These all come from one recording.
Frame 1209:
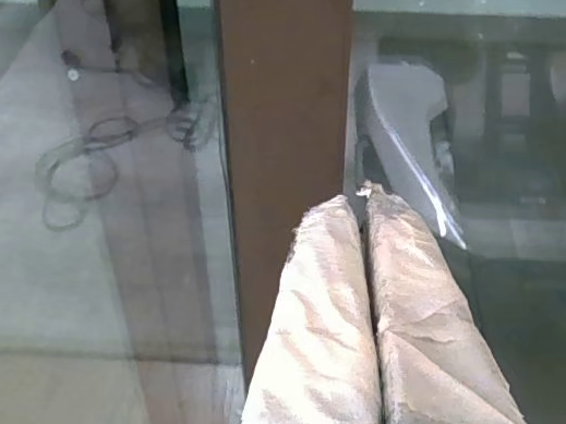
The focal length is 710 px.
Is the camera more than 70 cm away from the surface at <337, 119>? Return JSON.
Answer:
{"value": false}
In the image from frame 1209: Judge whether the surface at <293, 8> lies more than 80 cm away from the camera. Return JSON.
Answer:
{"value": false}
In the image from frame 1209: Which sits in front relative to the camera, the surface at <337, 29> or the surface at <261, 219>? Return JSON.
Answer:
{"value": "surface at <337, 29>"}
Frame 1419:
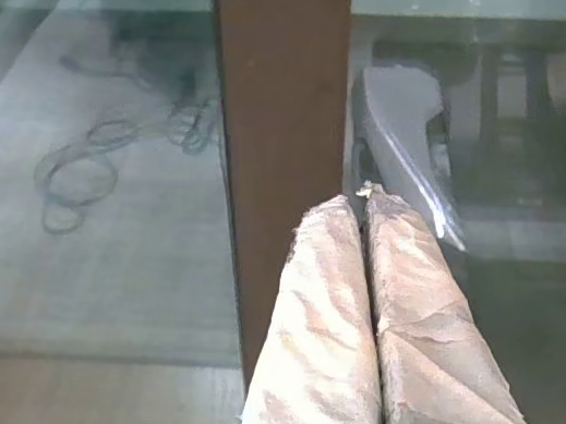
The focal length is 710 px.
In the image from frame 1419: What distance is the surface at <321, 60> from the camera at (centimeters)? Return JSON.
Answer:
{"value_cm": 40.6}
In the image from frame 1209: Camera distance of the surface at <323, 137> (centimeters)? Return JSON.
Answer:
{"value_cm": 44.3}
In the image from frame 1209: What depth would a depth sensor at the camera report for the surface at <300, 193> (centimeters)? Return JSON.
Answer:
{"value_cm": 47.7}
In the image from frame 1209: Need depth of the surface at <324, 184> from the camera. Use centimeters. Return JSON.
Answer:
{"value_cm": 47.0}
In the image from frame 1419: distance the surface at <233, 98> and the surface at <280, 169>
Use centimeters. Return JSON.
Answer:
{"value_cm": 6.2}
